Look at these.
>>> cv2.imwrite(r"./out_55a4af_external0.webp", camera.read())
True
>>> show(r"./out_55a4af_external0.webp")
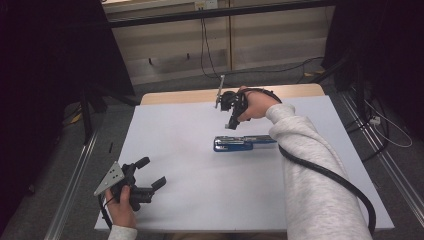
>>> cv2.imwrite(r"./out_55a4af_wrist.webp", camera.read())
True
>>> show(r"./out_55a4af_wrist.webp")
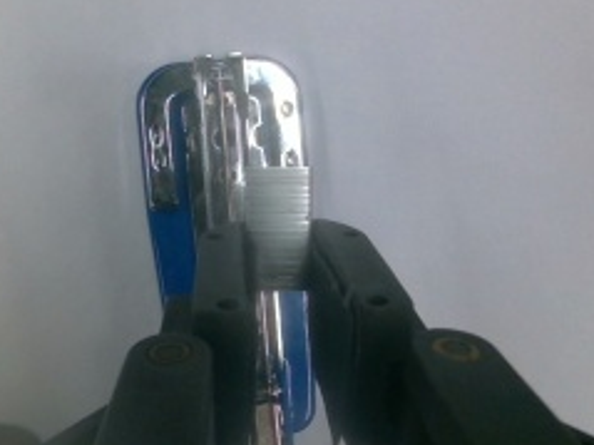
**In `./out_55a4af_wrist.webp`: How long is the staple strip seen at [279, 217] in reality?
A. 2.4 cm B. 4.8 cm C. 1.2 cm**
A. 2.4 cm

